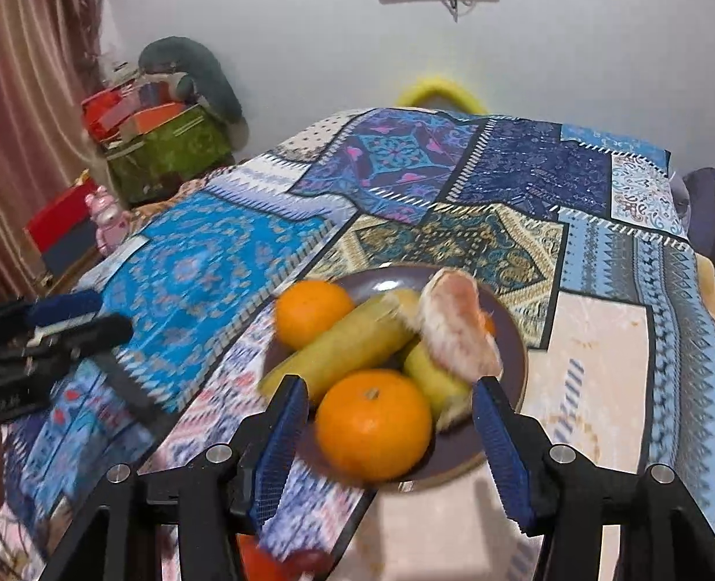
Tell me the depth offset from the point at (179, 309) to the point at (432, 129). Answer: I'd say 0.197 meters.
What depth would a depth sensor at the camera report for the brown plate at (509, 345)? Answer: It's roughly 0.237 meters from the lens.
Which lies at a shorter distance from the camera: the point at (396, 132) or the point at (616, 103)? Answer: The point at (396, 132) is the nearer one.
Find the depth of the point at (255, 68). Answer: That's 1.282 meters.
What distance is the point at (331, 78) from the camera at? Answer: Close to 1.232 meters.
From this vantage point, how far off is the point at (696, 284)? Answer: 0.261 meters, roughly.
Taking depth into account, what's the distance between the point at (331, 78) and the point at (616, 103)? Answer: Approximately 1.068 meters.
